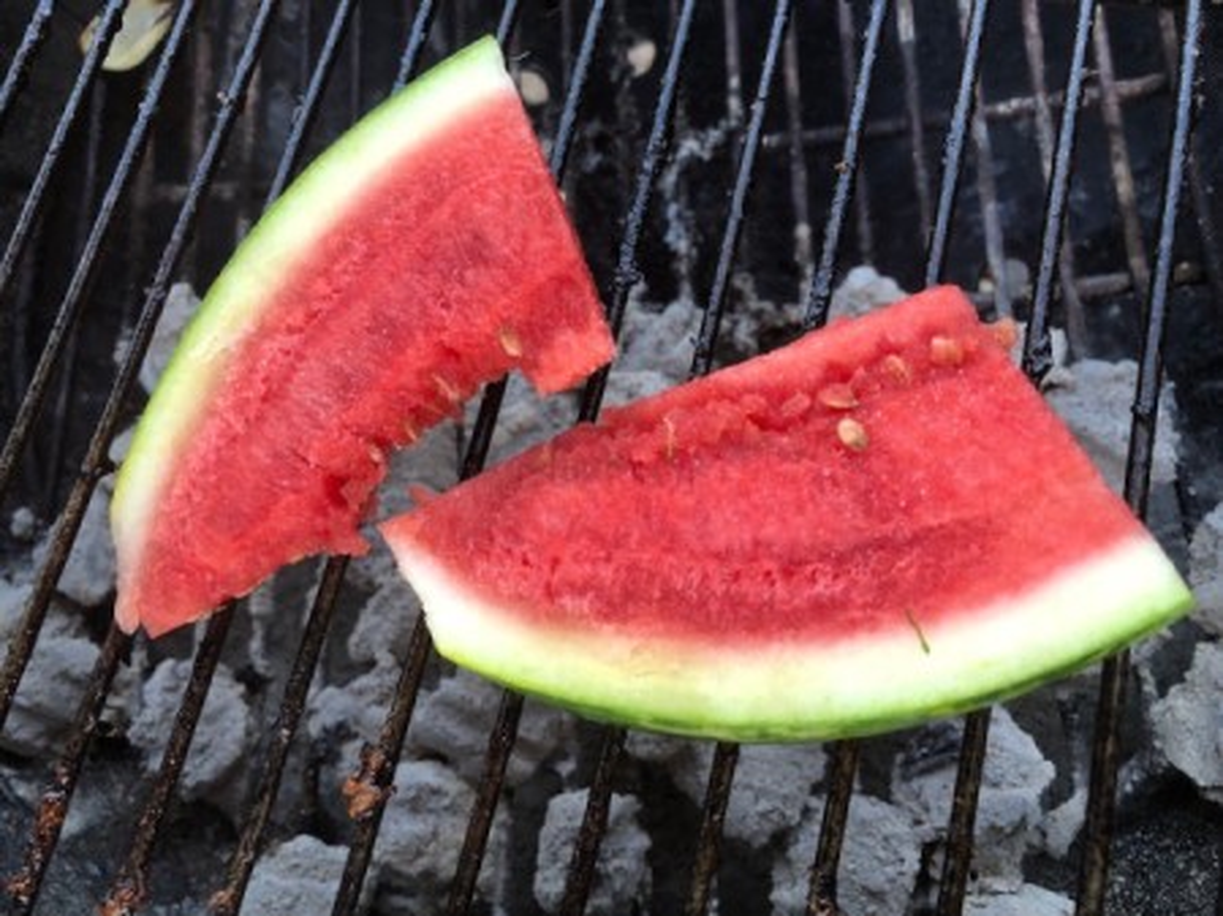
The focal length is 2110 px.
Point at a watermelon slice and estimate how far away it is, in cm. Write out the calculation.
Location: (797, 544)
Edges: (411, 583), (1129, 512)
Span in the image = sqrt((1129 - 411)^2 + (583 - 512)^2) = 722 px
Real span ≈ 17.0 cm
Distance = focal length * real span / span in the image = 2110 * 17.0 / 722 = 49.7 cm
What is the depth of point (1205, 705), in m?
0.613
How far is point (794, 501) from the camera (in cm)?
50.1
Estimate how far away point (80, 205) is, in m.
0.733
